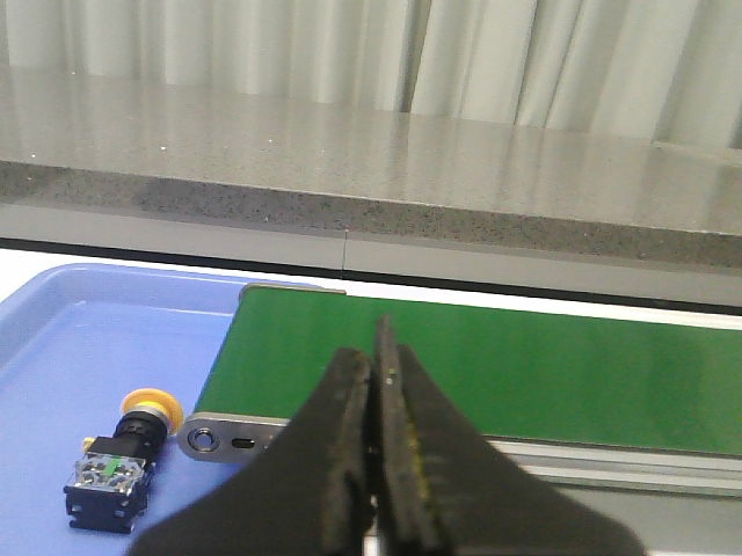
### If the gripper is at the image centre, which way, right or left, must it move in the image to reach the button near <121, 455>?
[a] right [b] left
[b]

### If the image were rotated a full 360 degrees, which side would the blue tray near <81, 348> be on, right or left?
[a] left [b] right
[a]

